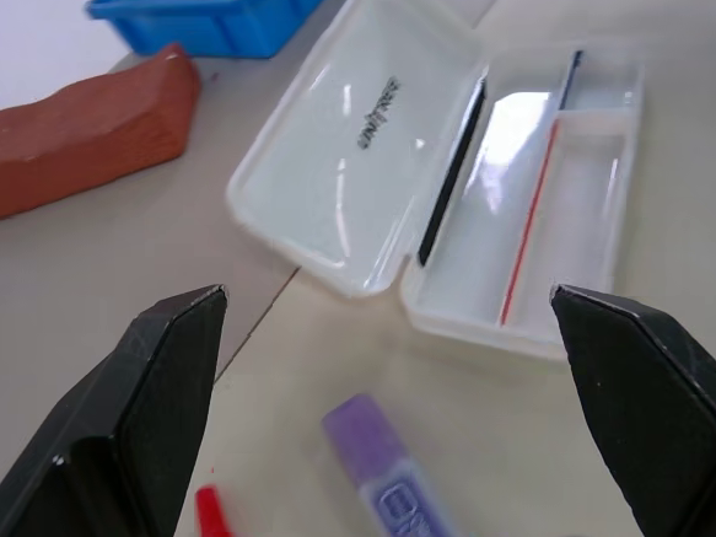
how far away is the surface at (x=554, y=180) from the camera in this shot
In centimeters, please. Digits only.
24.9
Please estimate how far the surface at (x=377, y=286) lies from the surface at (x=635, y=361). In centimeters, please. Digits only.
16.9
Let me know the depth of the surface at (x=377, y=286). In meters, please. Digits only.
0.241
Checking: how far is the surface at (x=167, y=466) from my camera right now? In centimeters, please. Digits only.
6.9
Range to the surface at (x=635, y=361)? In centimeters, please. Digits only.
7.6
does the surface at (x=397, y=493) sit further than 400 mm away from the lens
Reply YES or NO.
NO.
